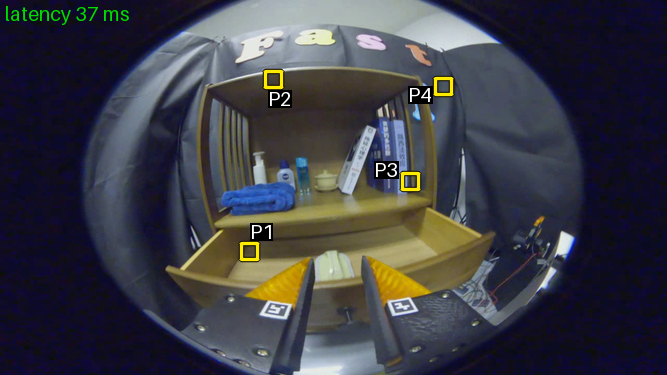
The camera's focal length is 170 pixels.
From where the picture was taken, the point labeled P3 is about 0.489 m away.
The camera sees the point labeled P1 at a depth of 0.394 m.
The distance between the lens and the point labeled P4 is 0.723 m.
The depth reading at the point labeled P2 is 0.305 m.
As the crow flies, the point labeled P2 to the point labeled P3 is 0.508 m.
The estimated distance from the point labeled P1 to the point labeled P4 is 1.406 m.
